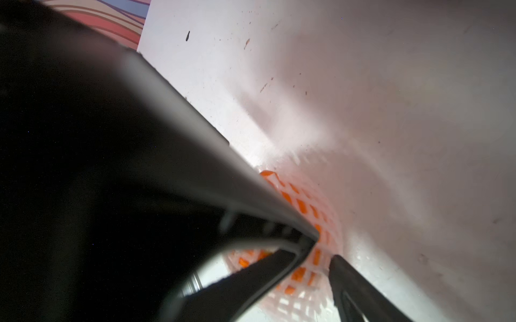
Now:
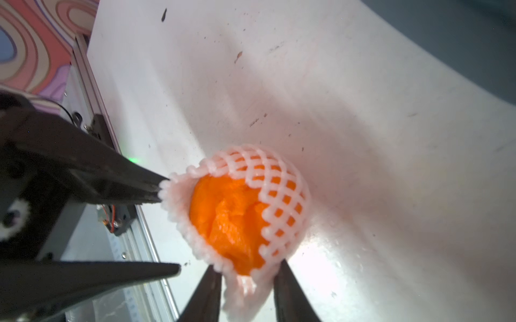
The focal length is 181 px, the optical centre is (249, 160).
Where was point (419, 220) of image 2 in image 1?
[417, 114]
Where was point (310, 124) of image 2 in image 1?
[310, 72]
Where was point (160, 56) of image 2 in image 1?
[185, 66]
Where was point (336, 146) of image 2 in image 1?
[334, 80]
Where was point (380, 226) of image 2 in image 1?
[383, 133]
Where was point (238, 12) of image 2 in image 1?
[244, 12]
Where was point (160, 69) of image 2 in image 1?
[185, 76]
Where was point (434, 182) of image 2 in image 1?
[421, 77]
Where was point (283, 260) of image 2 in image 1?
moved
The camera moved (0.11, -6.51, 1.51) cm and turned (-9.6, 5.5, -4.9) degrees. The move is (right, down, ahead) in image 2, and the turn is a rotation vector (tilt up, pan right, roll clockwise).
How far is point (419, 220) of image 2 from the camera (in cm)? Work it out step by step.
Match in image 1: (417, 114)
Lens distortion: small
With the camera's turn undone = (417, 114) rotated by (9.6, -5.5, 4.9) degrees = (399, 99)
Shift in y = 99 − 220 = -121 px
Pixels from centre = 99 − 160 = -61 px
Depth = (focal length × move down − pixels from centre × move ahead) ÷ shift = (181 × (-6.51) − (-61) × 1.51) ÷ (-121) = (-1178.31 − (-92.11)) ÷ (-121) = -1086.2 ÷ (-121) = 9.0 cm
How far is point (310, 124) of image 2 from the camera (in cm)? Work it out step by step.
Match in image 1: (310, 72)
Lens distortion: small, but non-square pixels can throw off triangulation
Depth by eye ≈ 12.5 cm
